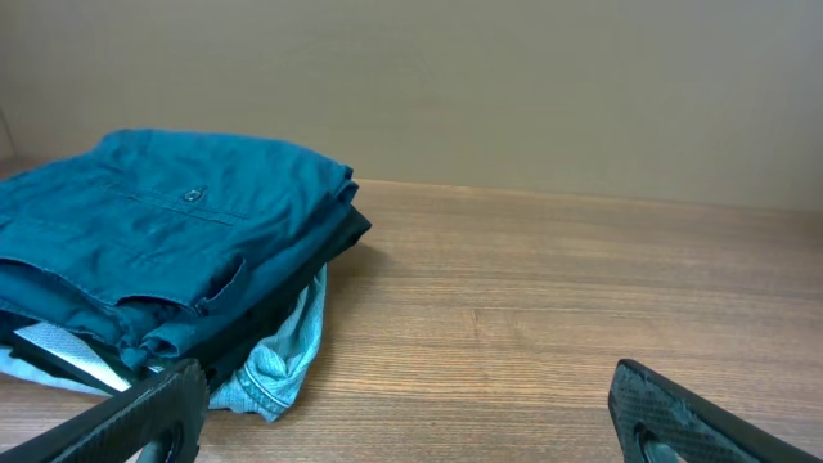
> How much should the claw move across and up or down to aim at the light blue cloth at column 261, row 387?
Left 93 millimeters, then down 128 millimeters.
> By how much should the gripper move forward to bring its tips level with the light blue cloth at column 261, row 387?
About 118 millimeters.
